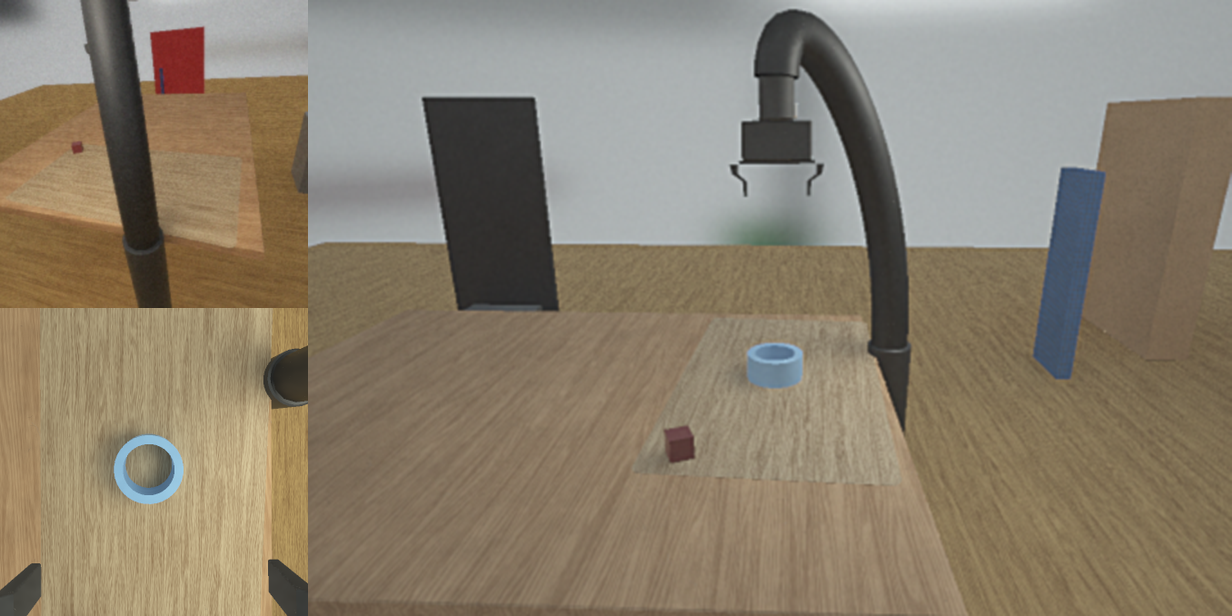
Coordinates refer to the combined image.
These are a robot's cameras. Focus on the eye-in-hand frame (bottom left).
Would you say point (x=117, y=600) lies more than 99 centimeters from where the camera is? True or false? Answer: False
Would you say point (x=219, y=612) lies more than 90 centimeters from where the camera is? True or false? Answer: False
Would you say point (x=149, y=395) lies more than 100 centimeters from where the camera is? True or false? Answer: False
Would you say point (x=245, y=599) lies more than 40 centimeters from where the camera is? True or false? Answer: True
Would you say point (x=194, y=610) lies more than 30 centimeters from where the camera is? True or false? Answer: True
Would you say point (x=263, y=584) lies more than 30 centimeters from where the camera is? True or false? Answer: True
